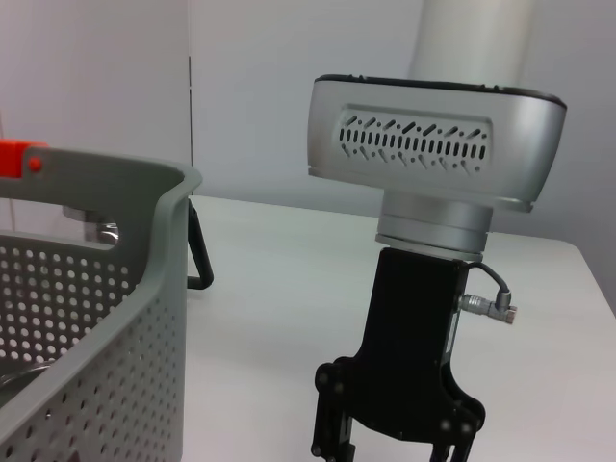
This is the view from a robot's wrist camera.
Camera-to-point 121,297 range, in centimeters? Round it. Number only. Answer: 39
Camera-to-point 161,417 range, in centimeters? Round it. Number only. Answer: 32
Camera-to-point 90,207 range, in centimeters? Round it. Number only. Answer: 37
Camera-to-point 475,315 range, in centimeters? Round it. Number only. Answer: 59
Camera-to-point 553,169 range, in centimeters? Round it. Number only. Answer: 84
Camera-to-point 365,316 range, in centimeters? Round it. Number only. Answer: 57
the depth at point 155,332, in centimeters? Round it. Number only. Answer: 30
